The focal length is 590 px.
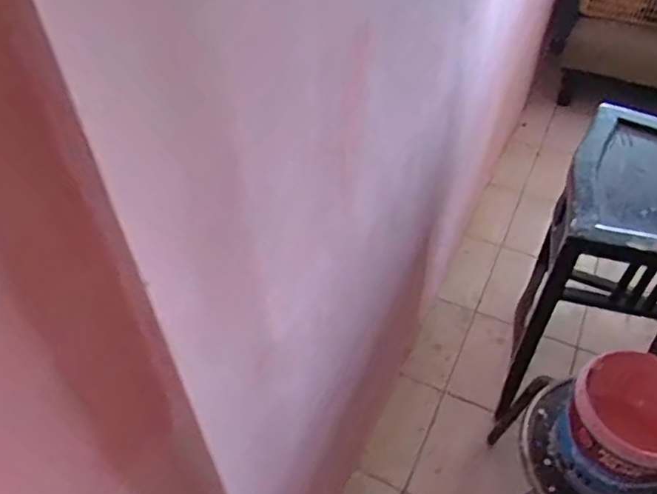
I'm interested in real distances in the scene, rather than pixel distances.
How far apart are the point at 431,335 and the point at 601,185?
2.524 feet

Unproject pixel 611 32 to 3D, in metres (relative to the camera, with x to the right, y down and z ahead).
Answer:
(1.219, -0.923, 2.521)

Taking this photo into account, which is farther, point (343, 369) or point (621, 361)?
point (343, 369)

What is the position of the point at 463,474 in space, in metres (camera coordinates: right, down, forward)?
(0.358, 0.603, 1.553)

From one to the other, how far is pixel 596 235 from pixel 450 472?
2.624ft

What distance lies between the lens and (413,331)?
5.784 feet

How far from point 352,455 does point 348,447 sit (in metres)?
0.022

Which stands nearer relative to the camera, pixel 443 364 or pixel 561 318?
pixel 443 364

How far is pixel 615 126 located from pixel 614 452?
744mm

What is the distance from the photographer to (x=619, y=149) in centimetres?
125.6

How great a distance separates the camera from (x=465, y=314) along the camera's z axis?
1.851m

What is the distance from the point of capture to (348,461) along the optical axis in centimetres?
152.1

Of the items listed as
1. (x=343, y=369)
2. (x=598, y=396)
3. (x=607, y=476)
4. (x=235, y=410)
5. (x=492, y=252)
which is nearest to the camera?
(x=607, y=476)

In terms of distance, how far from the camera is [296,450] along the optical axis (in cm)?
149.2

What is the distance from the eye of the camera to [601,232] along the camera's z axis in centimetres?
107.5

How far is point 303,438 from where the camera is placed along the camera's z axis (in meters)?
1.517

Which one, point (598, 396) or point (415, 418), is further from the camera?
point (415, 418)

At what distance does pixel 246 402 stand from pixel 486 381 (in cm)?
71.5

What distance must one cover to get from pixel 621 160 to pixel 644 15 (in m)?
1.662

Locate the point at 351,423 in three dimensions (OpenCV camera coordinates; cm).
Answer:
(6.1, 47.7, 158.4)

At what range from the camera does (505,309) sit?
6.189 ft

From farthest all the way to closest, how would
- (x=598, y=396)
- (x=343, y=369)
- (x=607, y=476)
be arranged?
1. (x=343, y=369)
2. (x=598, y=396)
3. (x=607, y=476)

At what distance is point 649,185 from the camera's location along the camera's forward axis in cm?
117.0
